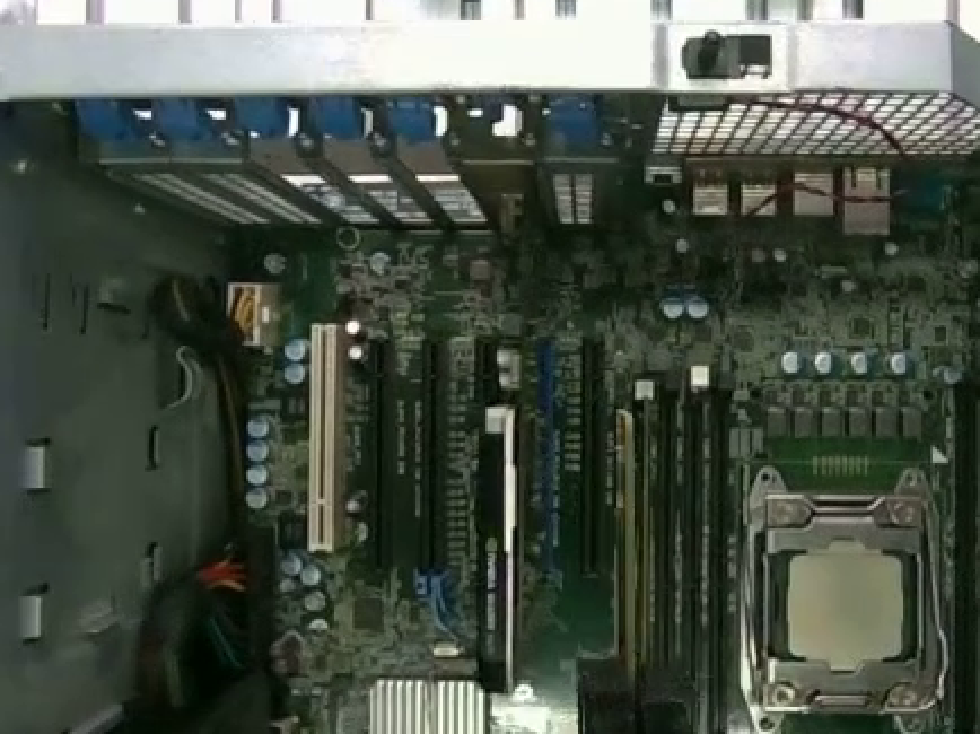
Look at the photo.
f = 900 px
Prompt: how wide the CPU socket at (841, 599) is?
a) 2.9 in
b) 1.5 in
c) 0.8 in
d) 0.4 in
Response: a

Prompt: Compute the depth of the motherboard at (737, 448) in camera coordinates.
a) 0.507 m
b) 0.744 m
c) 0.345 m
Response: c

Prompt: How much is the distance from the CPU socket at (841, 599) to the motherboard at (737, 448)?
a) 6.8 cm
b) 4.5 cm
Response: a

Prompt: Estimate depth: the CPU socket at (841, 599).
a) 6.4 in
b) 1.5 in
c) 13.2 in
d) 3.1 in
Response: c

